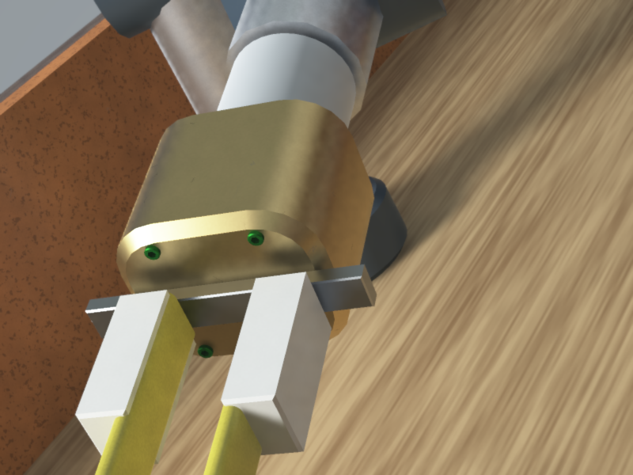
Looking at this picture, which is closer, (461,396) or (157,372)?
(157,372)

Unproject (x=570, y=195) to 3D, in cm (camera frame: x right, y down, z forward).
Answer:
(13.0, -2.2, 74.5)

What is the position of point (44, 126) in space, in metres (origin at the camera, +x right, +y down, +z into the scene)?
(-0.151, -0.062, 0.809)

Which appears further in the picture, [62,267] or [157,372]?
[62,267]

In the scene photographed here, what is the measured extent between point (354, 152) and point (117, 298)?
0.089 meters

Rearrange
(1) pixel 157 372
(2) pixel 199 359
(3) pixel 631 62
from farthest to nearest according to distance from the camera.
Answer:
(3) pixel 631 62, (2) pixel 199 359, (1) pixel 157 372

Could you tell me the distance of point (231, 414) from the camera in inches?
15.51

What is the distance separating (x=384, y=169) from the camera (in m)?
0.898

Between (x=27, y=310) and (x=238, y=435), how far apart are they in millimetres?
408

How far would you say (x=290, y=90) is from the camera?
0.488 m

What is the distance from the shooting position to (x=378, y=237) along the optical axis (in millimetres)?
762

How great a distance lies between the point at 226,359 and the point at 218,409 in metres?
0.051

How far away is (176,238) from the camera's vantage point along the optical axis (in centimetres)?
43.6

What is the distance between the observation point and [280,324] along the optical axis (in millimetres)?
412

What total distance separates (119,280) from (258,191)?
0.416 metres

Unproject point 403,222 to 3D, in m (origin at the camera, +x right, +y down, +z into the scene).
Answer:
(0.047, -0.008, 0.792)

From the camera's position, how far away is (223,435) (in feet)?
1.275

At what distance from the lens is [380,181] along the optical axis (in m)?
0.791

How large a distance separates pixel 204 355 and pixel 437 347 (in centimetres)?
22.3

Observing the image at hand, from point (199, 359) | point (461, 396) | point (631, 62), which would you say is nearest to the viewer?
point (461, 396)

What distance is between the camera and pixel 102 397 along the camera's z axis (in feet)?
1.357

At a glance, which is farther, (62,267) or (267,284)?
(62,267)

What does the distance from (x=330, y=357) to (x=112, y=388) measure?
0.304 m
